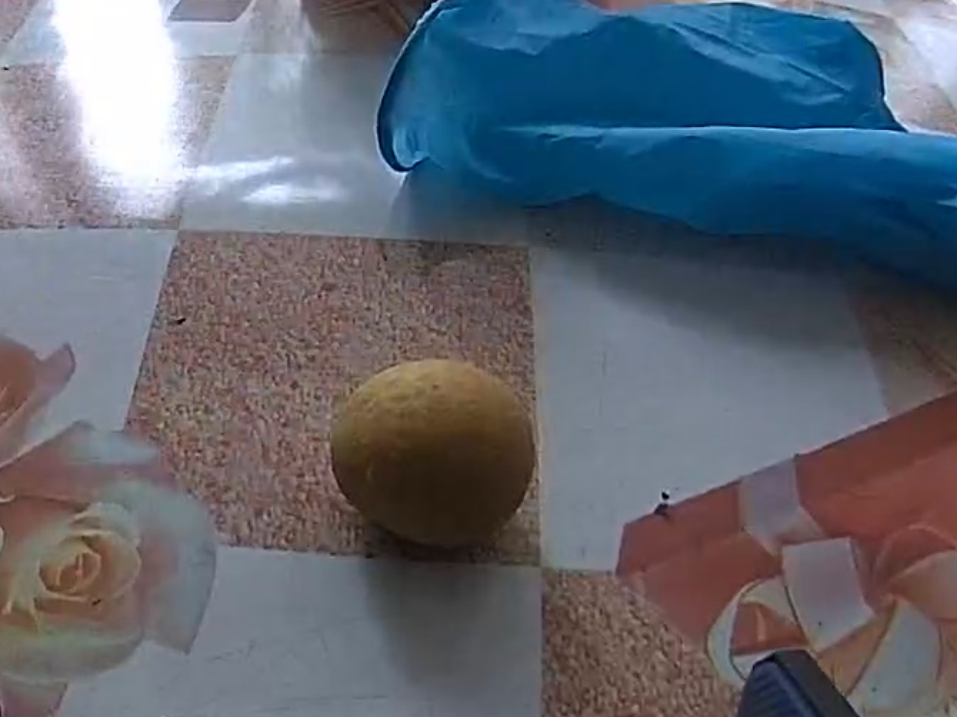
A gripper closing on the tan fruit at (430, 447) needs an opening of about 0.027 meters.
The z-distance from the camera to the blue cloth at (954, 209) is 0.138 meters.
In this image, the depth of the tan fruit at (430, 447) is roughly 0.112 meters.
